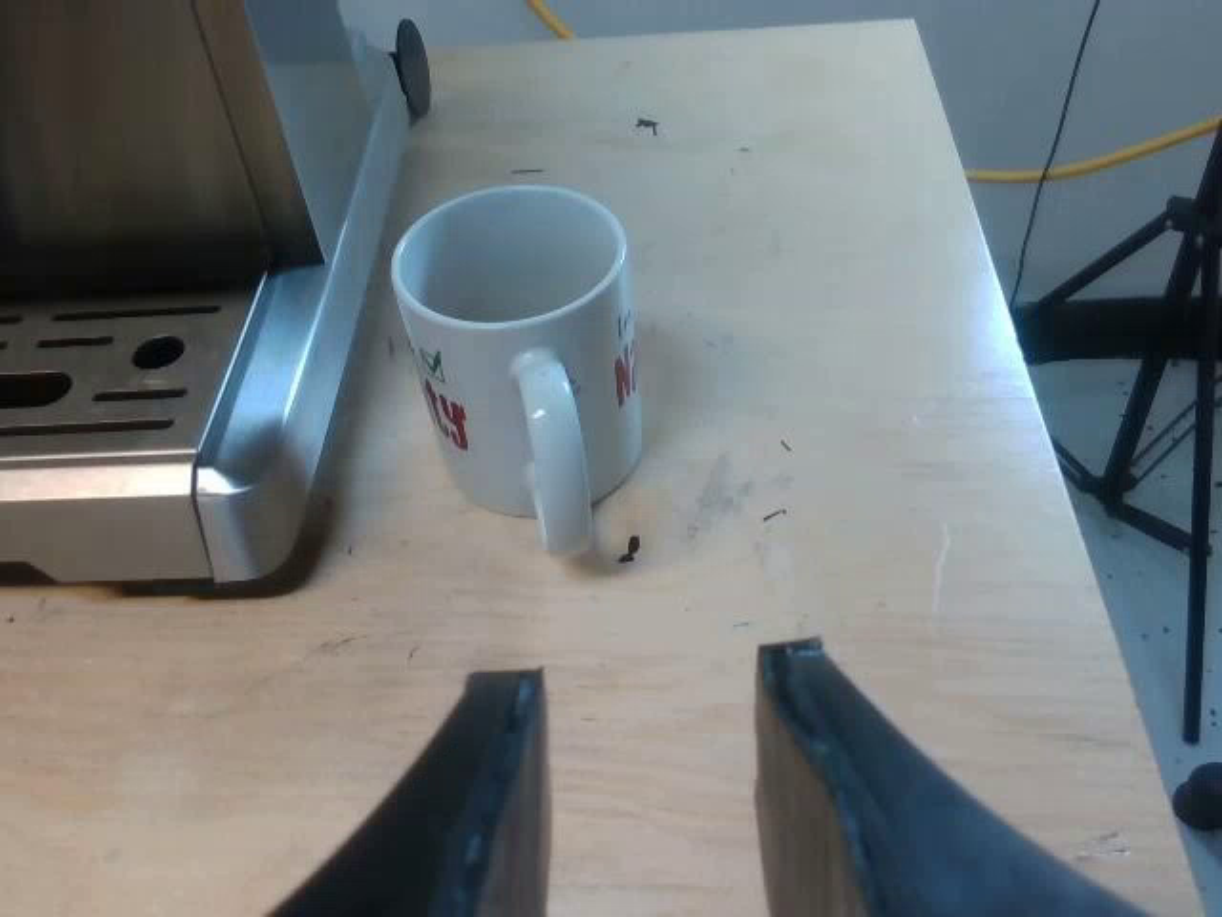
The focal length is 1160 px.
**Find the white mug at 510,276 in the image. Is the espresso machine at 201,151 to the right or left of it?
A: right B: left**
B

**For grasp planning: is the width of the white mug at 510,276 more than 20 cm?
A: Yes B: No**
B

